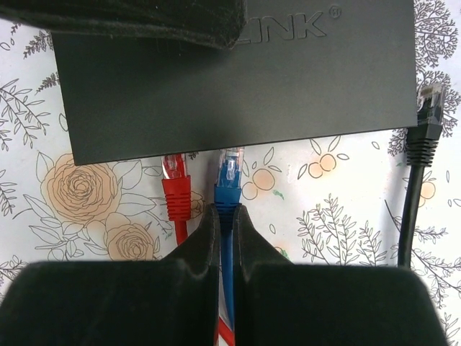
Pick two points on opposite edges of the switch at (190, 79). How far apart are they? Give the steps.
Actual size ≈ 15.5 cm
Edge pixels: (63, 94), (414, 53)
Size in pixels = sqrt((414 - 63)^2 + (94 - 53)^2) = 353 px
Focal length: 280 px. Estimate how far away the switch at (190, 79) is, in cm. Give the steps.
Depth = focal length * actual size / size in pixels = 280 * 15.5 / 353 = 12.3 cm
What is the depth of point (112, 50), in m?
0.12
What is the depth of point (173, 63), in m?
0.12
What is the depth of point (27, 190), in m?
0.15
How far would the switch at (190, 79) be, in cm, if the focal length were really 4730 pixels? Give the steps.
Depth = focal length * actual size / size in pixels = 4730 * 15.5 / 353 = 207.7 cm
